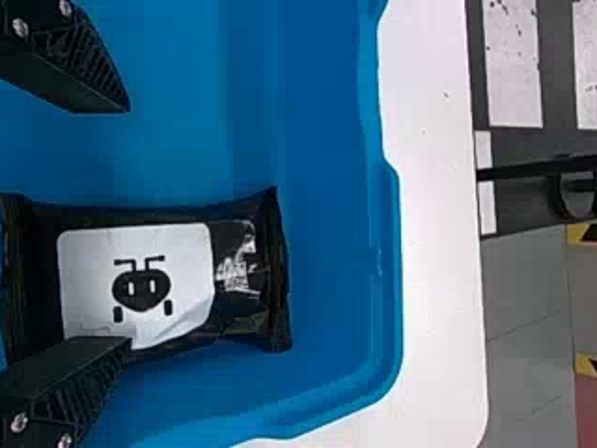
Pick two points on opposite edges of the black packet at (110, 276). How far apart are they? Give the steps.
True size ≈ 12.9 cm
Opposite edges: (0, 279), (285, 273)
Size in the image = √((285 - 0)² + (279 - 273)²) = 285 px
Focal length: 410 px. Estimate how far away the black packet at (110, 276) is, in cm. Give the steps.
Distance from the camera = focal length · true size / size in the image = 410 · 12.9 / 285 = 18.6 cm
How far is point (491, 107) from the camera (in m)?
1.626
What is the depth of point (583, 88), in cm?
200.9
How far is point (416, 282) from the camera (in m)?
0.324
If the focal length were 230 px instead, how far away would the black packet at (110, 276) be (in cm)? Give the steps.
Distance from the camera = focal length · true size / size in the image = 230 · 12.9 / 285 = 10.4 cm
